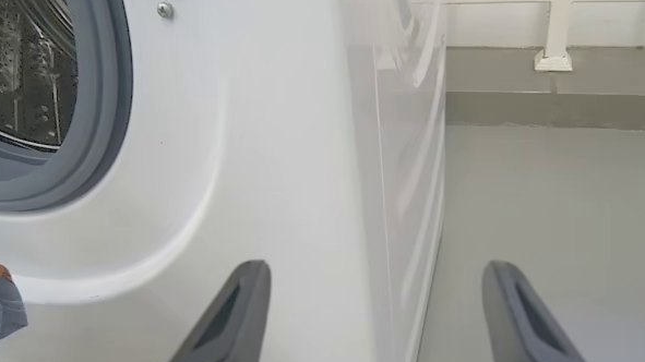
Give me the range from the camera to point (637,56).
[A] 1951 mm [B] 6534 mm [C] 3570 mm [D] 1066 mm
D
How far does the camera sit from point (158,276)?
[A] 379 mm [B] 79 mm [C] 173 mm
A
Need the farther of point (287,144) and point (487,70) from the camera.
[A] point (287,144) [B] point (487,70)
B
What's the distance from my viewpoint to point (599,52)?
[A] 2828 mm [B] 1098 mm [C] 1762 mm [D] 4538 mm
B
Say how far point (49,189) is from point (287,144).
[A] 200 mm [B] 388 mm
A
Which one is closer up, point (339,287) or point (49,189)?
[A] point (49,189) [B] point (339,287)
B
